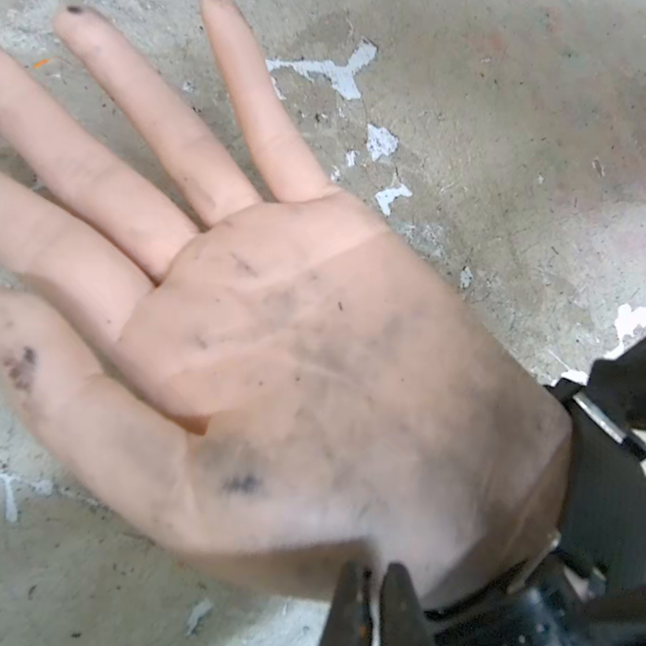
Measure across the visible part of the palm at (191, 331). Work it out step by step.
Physical size ≈ 8.4 cm
Edges: (48, 448), (355, 199)
Size in the image = √((355 - 48)² + (448 - 199)²) = 395 px
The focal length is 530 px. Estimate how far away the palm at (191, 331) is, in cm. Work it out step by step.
Depth = focal length · physical size / size in the image = 530 · 8.4 / 395 = 11.3 cm
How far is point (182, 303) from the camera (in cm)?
11.9
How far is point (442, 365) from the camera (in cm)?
12.2
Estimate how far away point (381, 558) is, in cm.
10.2
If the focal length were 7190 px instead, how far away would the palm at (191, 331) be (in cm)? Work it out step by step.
Depth = focal length · physical size / size in the image = 7190 · 8.4 / 395 = 152.9 cm
